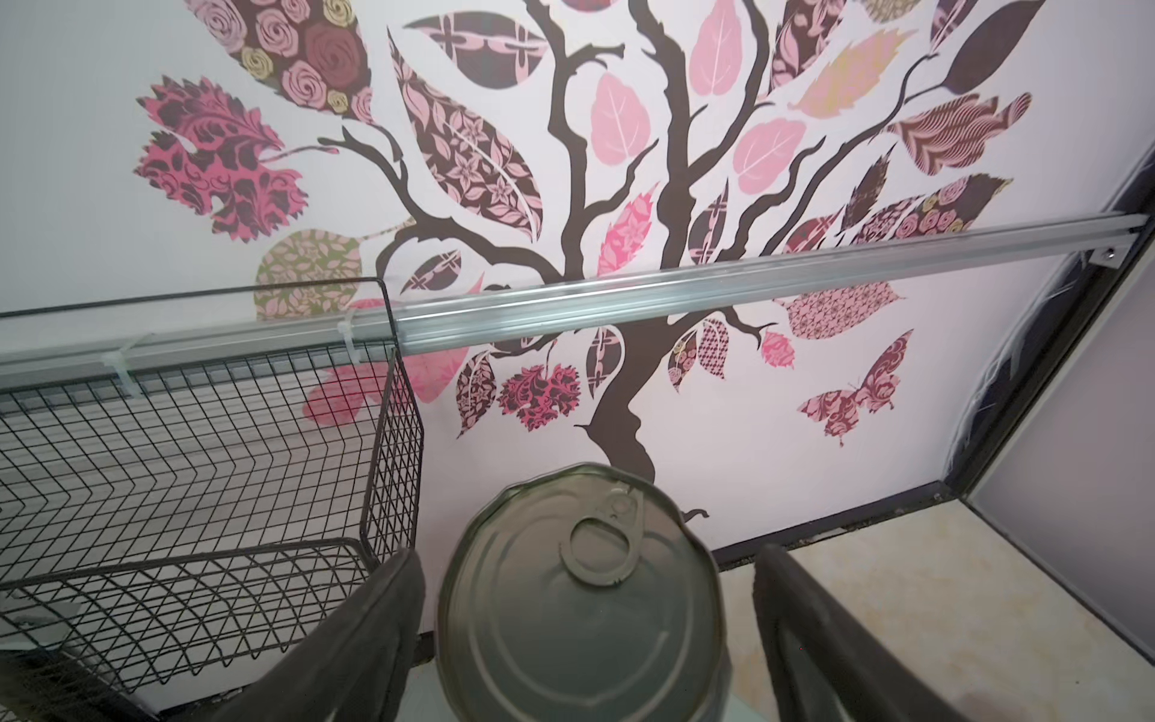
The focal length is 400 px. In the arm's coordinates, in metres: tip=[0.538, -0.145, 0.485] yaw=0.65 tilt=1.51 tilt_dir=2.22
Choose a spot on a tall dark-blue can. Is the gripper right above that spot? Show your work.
Tall dark-blue can: at (581, 612)
Spot straight below the gripper: (581, 615)
Offset right in the image ≈ 0.001 m
Offset up in the image ≈ 0.001 m
Image right, in the arm's axes = (cos(yaw), sin(yaw)) = (cos(0.65), sin(0.65)) = (0.796, 0.605)
Image up, in the arm's axes = (-sin(yaw), cos(yaw)) = (-0.605, 0.796)
Move = offset right × image right + offset up × image up = 0.001 × (0.796, 0.605) + 0.001 × (-0.605, 0.796) = (0.000, 0.001) m
Goal = tip + move = (0.538, -0.145) + (0.000, 0.001) = (0.538, -0.144) m
Distance to move = √(0.000² + 0.001²) = 0.001 m
Lined up (within 0.02 m)? 0.001 < 0.02, so yes
